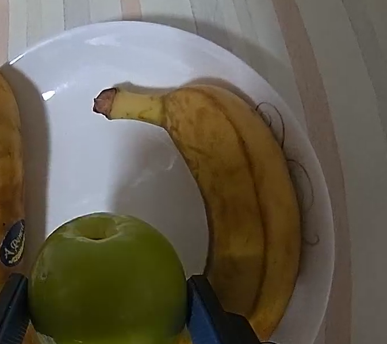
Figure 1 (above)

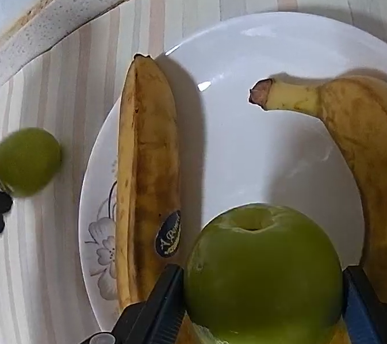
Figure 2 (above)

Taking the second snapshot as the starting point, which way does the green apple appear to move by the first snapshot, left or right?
left
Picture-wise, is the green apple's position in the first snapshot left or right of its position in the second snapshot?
left
